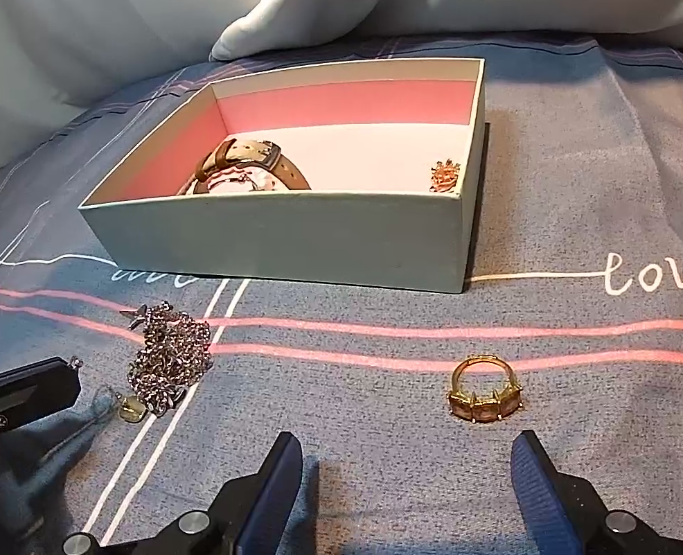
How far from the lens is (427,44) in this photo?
0.37 metres

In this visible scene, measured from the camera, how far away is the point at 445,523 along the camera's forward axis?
0.337 ft

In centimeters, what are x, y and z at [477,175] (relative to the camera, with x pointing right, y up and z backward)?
(6.4, 5.0, -19.4)

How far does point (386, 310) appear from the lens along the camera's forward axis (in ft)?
0.55

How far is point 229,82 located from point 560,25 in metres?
0.30

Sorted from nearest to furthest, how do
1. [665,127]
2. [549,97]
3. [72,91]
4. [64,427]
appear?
[64,427] → [665,127] → [549,97] → [72,91]

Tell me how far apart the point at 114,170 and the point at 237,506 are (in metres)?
0.21

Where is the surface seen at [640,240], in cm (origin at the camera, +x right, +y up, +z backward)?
(12.9, 2.0, -15.4)

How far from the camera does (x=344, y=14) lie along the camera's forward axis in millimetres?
370

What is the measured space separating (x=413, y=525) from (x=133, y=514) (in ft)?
0.33

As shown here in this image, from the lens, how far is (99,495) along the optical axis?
0.13 meters

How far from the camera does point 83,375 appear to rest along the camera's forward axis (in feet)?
0.59

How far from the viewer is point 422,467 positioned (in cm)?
11.7

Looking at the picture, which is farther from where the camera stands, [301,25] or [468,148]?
[301,25]

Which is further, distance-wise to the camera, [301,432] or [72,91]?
[72,91]

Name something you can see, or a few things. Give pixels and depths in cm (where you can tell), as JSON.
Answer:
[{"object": "box", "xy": [295, 240], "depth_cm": 17.1}, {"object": "gold ring", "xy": [482, 394]}, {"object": "gold pendant", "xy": [129, 410], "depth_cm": 16.2}]

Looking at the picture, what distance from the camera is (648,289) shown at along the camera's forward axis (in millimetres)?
134

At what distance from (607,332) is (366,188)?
0.15 meters
